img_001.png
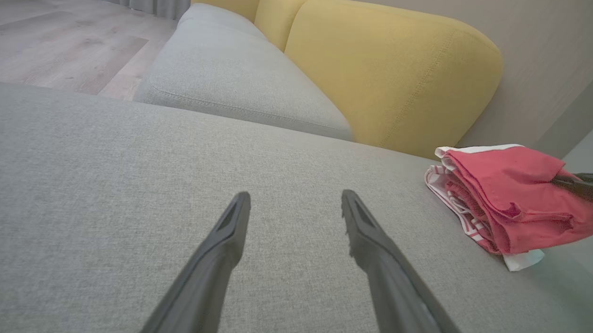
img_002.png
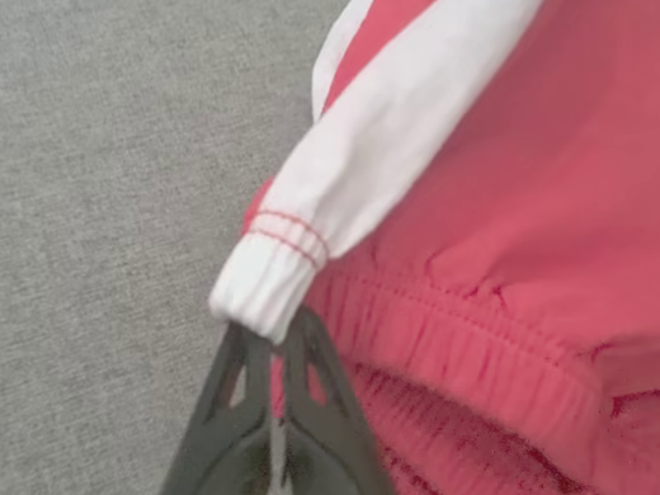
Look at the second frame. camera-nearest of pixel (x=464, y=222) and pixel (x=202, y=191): pixel (x=464, y=222)
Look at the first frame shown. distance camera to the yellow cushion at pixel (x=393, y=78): 0.636 m
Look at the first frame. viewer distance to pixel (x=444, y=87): 0.582 m
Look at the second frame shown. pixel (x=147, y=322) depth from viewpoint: 0.151 m
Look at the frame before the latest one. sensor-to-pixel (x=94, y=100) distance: 0.294 m
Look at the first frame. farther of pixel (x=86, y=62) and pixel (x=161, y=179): pixel (x=86, y=62)
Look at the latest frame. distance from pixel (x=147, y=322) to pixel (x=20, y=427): 0.038 m
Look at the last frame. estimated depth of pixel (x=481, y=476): 0.122 m
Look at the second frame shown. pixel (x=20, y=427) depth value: 0.133 m
